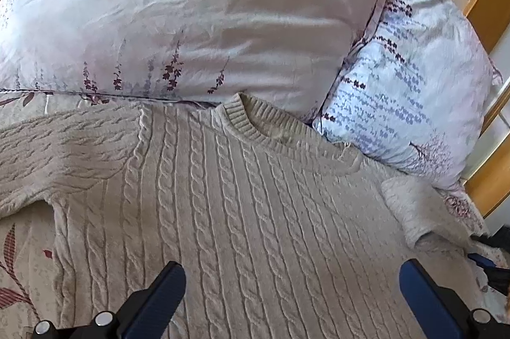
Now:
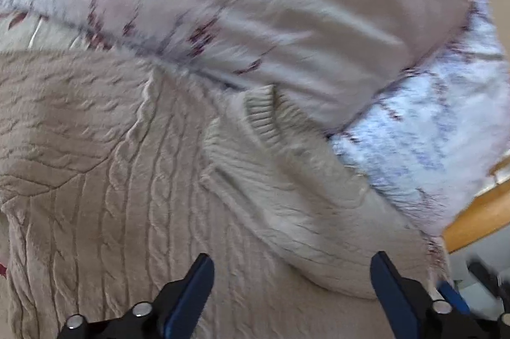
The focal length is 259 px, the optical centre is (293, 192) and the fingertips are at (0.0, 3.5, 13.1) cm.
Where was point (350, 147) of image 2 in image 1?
[330, 125]
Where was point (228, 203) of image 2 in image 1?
[223, 184]
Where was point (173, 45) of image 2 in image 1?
[153, 86]
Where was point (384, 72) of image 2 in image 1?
[333, 51]
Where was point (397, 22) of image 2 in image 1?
[320, 5]
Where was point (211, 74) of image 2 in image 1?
[191, 100]
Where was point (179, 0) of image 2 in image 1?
[145, 51]
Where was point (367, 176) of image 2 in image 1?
[356, 146]
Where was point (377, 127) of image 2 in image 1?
[348, 100]
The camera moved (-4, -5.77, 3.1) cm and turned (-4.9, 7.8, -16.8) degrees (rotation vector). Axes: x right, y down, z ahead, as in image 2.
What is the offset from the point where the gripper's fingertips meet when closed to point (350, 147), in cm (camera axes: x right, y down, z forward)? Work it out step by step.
Same point in image 1: (330, 125)
Lens distortion: small
With the camera's turn undone = (330, 125) rotated by (4.9, -7.8, 16.8) degrees = (317, 111)
Parallax in y = 111 - 147 = -36 px
Pixels from centre = 111 - 192 = -81 px
Depth = (focal length * move down - pixels from centre * move ahead) / parallax = (259 * (-5.77) - (-81) * 3.1) / (-36) = (-1494.43 - (-251.1)) / (-36) = -1243.33 / (-36) = 34.5 cm
Right of the camera ≈ 7.7 cm
Down from the camera ≈ -6.1 cm
From the fingertips = (right, down, depth) - fingertips = (7.7, -6.1, 34.5) - (0.0, 3.5, 13.1) = (7.7, -9.6, 21.4) cm
Is that point where the fingertips would close? no
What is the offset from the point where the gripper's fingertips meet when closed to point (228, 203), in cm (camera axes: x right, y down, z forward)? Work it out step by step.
Same point in image 1: (223, 184)
Lens distortion: small
With the camera's turn undone = (223, 184) rotated by (4.9, -7.8, 16.8) degrees = (192, 135)
Parallax in y = 135 - 203 = -68 px
Pixels from centre = 135 - 192 = -57 px
Depth = (focal length * move down - pixels from centre * move ahead) / parallax = (259 * (-5.77) - (-57) * 3.1) / (-68) = (-1494.43 - (-176.7)) / (-68) = -1317.73 / (-68) = 19.4 cm
Right of the camera ≈ -5.0 cm
Down from the camera ≈ 0.9 cm
From the fingertips = (right, down, depth) - fingertips = (-5.0, 0.9, 19.4) - (0.0, 3.5, 13.1) = (-5.0, -2.6, 6.3) cm
Is that point where the fingertips would close? no
